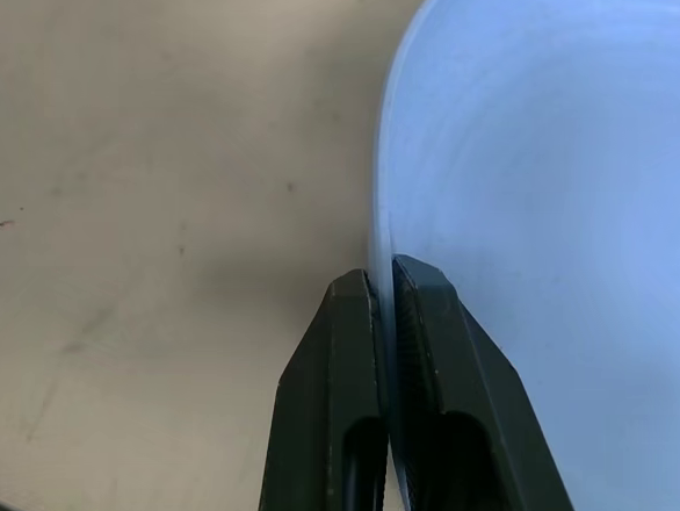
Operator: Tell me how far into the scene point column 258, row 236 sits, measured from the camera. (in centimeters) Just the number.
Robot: 11.7
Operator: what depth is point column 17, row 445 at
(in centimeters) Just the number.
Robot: 10.6
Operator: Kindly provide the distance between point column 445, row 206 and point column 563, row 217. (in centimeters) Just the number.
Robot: 3.1
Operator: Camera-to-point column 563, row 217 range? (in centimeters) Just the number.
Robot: 11.7
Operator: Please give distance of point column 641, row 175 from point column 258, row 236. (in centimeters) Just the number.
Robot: 10.3
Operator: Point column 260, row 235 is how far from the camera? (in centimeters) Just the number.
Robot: 11.7
